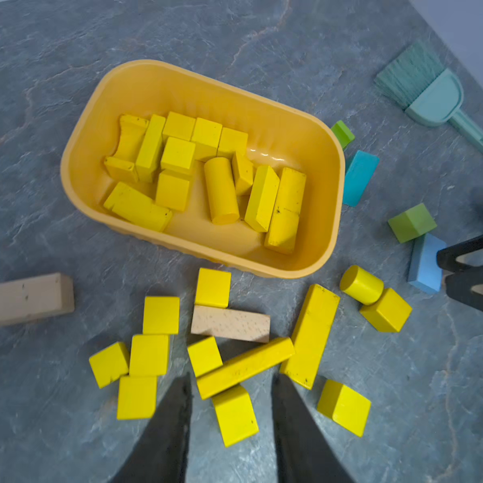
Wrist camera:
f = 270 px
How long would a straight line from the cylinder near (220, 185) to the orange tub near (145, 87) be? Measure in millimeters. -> 124 mm
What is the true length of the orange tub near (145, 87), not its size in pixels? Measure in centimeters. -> 24.4 cm
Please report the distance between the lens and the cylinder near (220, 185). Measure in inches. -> 11.0 in
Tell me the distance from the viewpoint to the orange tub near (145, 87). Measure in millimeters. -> 283 mm
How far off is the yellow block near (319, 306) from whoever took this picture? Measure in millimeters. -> 274 mm
